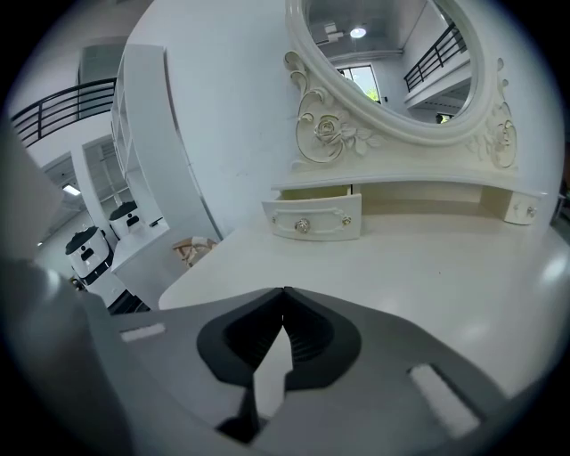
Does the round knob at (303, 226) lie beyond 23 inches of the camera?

No.

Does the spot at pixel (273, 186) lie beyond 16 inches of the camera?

No.

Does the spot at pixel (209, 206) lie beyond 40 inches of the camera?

No.

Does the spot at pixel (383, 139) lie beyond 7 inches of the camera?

Yes.

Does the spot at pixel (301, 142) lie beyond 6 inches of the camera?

Yes.

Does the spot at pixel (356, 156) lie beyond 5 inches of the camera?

Yes.

